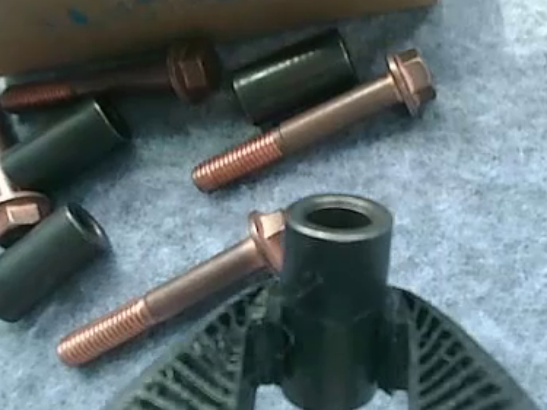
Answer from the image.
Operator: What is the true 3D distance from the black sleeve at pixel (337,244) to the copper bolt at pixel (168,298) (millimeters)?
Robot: 94
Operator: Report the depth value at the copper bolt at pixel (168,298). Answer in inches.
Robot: 7.3
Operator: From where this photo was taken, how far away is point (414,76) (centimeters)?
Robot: 17.6
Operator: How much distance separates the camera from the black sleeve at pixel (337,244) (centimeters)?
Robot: 10.2
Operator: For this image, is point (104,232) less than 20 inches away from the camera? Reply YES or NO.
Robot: YES
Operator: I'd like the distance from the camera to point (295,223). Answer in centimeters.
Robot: 10.6
